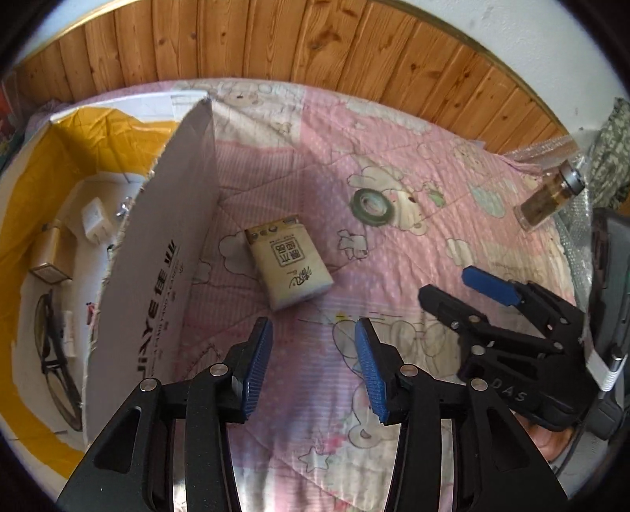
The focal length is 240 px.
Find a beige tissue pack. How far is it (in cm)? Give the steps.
Pixel: (289, 261)
Edge pixels: (274, 221), (304, 299)
Span in pixels = sqrt((304 - 274)^2 + (299 - 221)^2) = 84 px
True span: about 7.4 cm
Distance from the camera = focal length * true span / span in pixels = 240 * 7.4 / 84 = 21.1 cm
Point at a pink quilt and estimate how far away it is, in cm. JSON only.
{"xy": [394, 252], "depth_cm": 25.4}
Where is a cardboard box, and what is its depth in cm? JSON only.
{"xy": [158, 252], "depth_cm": 11.6}
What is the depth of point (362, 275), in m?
0.234
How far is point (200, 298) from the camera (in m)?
0.195
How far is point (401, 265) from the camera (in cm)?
25.0
